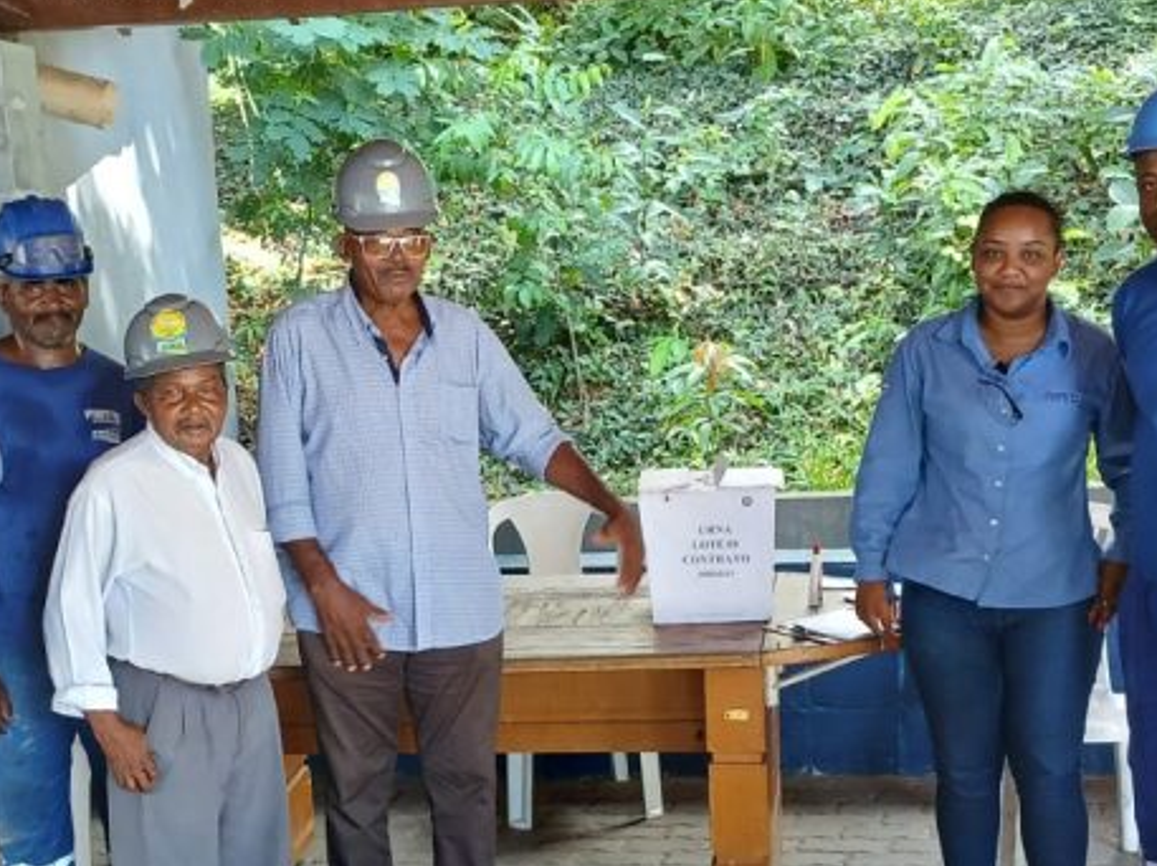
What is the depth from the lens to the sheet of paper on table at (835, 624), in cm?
500.4
